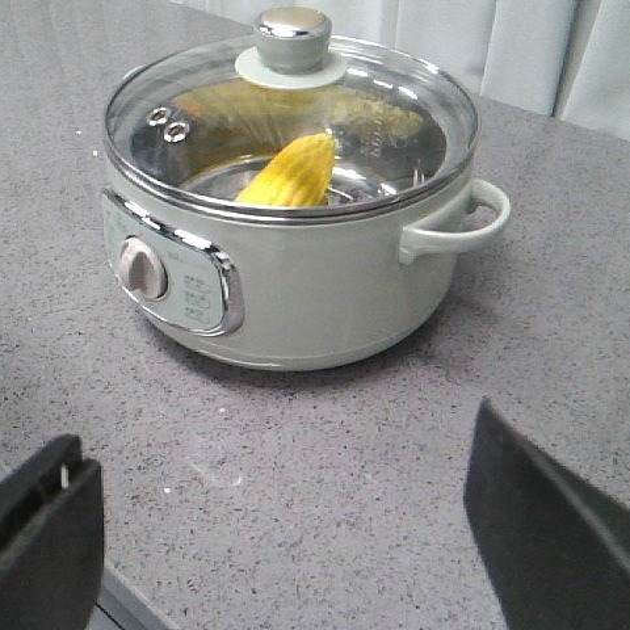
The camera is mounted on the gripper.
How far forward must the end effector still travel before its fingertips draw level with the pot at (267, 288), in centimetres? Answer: 24.1
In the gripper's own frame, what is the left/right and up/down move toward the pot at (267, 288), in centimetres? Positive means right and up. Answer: -0.5, -4.9
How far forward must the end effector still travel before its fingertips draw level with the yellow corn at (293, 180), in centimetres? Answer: 34.8
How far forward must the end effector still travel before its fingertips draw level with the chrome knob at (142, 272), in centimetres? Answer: 26.2
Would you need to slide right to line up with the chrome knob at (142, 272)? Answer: nope
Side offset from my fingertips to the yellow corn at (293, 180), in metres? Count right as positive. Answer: +0.012
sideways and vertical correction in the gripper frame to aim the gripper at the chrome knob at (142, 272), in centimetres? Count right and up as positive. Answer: -7.8, -4.7
